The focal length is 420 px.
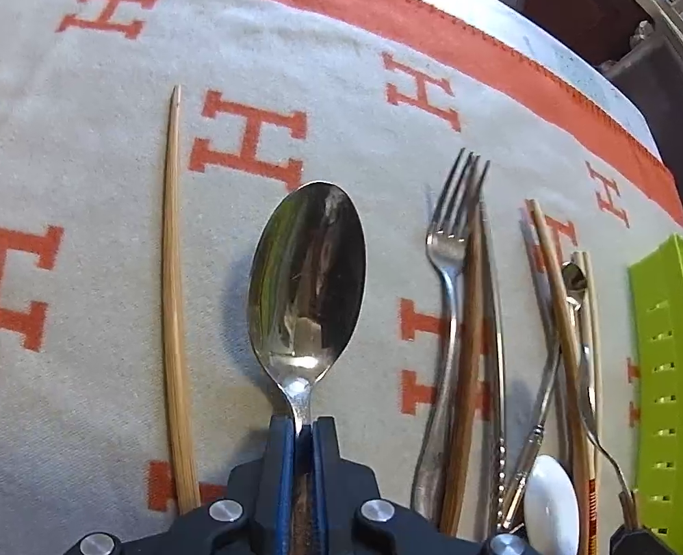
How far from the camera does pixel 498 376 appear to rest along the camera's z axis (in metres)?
0.168

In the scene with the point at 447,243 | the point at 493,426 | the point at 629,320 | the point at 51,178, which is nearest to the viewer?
the point at 51,178

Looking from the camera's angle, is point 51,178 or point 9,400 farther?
point 51,178

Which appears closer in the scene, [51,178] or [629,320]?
[51,178]

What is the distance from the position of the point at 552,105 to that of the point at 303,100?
0.214 metres

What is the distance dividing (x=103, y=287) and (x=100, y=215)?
0.027m

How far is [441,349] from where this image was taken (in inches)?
6.42

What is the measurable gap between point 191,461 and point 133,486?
2.1 centimetres

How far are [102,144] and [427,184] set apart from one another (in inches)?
5.51

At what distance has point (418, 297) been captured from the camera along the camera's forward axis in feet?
0.547

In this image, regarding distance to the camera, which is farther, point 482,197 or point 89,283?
point 482,197

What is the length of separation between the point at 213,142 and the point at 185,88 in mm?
32

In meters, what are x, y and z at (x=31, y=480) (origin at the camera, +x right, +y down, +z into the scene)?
(-0.094, 0.061, 0.092)

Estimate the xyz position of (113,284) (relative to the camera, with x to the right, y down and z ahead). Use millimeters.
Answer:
(-74, 1, 123)

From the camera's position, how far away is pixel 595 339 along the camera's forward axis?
20.2 cm

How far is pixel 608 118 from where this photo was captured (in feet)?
1.087

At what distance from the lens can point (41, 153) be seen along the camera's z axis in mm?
125

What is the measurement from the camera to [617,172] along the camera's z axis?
0.294 metres

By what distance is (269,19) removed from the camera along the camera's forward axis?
0.630 feet

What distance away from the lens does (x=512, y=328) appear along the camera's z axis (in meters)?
0.183

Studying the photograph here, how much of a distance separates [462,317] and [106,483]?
0.148m

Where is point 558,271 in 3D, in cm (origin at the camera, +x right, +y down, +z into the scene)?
(11.0, -0.5, 19.4)

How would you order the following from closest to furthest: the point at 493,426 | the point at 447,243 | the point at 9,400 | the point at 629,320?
the point at 9,400, the point at 493,426, the point at 447,243, the point at 629,320
